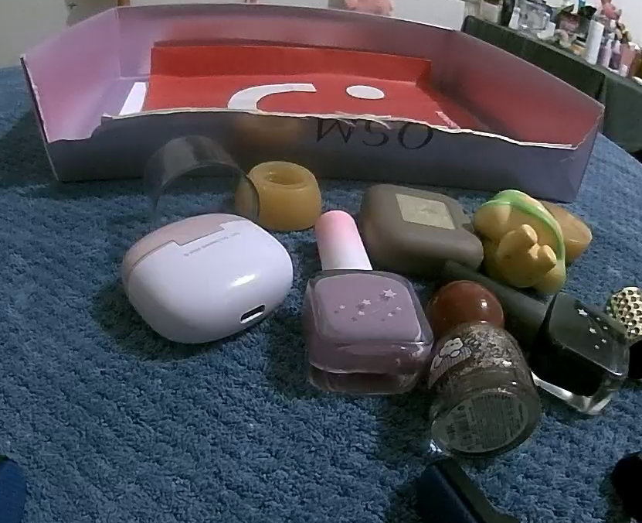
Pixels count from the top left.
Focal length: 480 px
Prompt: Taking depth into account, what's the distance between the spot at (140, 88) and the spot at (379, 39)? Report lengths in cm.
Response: roughly 21.7 centimetres

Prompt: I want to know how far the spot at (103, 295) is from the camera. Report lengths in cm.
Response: roughly 15.1 centimetres

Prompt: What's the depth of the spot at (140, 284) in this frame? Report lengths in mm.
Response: roughly 133 millimetres

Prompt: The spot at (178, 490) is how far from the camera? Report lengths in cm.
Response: roughly 10.1 centimetres

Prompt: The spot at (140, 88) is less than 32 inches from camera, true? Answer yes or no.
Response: yes

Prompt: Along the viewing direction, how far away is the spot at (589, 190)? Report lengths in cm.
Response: roughly 31.9 centimetres

